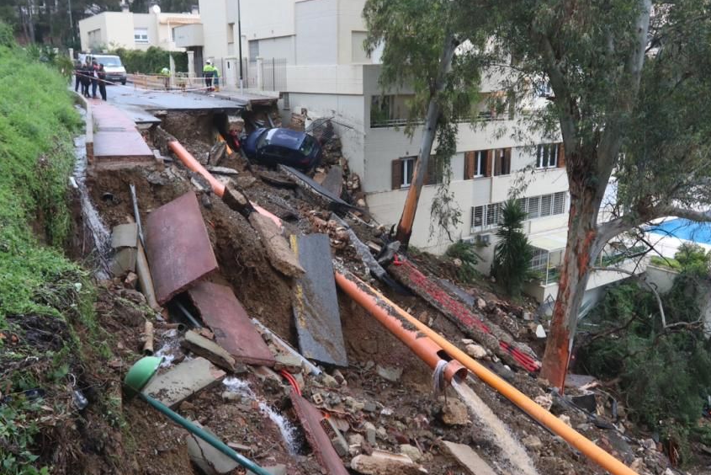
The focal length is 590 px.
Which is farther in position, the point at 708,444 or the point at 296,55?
the point at 296,55

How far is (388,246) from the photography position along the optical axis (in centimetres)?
1310

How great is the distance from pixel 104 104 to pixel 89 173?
999 centimetres

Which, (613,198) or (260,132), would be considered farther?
(260,132)

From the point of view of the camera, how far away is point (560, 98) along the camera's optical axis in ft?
34.0

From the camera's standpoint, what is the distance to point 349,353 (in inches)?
336

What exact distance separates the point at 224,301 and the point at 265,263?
1465mm

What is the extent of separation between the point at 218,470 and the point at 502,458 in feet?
12.1

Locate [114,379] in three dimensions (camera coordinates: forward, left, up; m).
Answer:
(4.02, 1.65, -0.97)

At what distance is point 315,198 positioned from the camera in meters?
14.8

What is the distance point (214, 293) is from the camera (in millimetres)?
6667

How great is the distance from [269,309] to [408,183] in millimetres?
12046

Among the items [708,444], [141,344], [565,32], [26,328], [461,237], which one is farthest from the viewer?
[461,237]

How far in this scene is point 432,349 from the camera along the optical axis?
7654 mm

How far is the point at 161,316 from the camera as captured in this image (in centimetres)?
604

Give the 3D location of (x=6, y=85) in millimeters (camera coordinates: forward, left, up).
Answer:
(10124, 5954, 2587)

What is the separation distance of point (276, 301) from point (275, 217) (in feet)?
8.58

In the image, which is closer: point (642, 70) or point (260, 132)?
point (642, 70)

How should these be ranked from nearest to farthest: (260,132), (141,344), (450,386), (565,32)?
(141,344) < (450,386) < (565,32) < (260,132)

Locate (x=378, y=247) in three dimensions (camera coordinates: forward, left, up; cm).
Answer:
(1317, -50, -22)

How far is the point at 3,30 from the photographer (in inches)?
692

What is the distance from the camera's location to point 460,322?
456 inches

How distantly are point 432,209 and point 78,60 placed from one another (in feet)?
70.3
